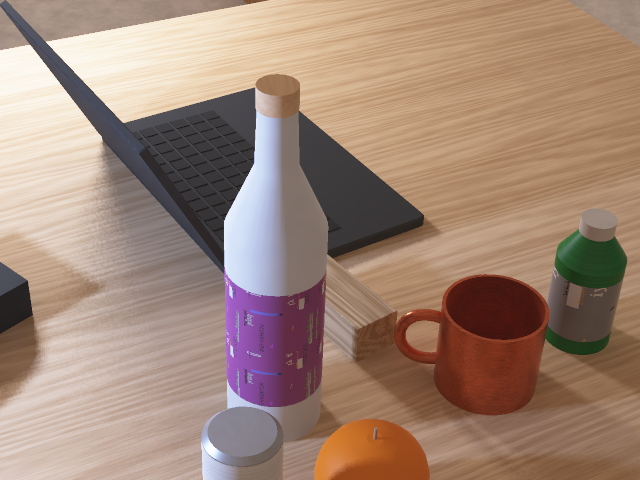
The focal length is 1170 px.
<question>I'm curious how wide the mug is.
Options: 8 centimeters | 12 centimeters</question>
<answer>12 centimeters</answer>
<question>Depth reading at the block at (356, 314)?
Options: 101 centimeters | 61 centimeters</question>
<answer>101 centimeters</answer>
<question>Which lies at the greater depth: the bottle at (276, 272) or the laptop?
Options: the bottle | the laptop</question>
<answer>the laptop</answer>
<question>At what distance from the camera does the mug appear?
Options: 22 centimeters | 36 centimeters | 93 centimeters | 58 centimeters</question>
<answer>93 centimeters</answer>
